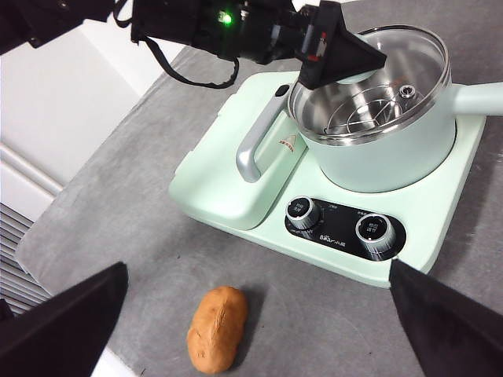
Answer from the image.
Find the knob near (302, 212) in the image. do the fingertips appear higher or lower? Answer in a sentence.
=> In the image, the fingertips appear lower than the knob near (302, 212).
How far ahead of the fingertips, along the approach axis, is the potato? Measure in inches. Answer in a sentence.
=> The potato lies ahead of the gripper tips, along the gripper axis, by 7.8 in.
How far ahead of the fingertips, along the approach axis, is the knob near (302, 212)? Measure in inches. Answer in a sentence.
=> The knob near (302, 212) lies ahead of the gripper tips, along the gripper axis, by 9.6 in.
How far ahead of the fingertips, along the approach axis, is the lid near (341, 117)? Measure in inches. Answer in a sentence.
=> The lid near (341, 117) lies ahead of the gripper tips, along the gripper axis, by 11.6 in.
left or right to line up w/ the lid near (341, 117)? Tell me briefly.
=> The lid near (341, 117) is positioned to the gripper's right.
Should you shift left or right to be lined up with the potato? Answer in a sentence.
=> With the gripper as reference, the potato sits to the left.
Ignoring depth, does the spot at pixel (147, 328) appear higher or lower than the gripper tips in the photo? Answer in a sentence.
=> In the photo, the spot at pixel (147, 328) appears lower than the gripper tips.
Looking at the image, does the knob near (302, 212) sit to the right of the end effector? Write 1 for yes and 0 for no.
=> 1
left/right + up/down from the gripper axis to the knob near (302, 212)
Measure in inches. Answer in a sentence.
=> Move the gripper 1.9 in to the right and 3.6 in down.
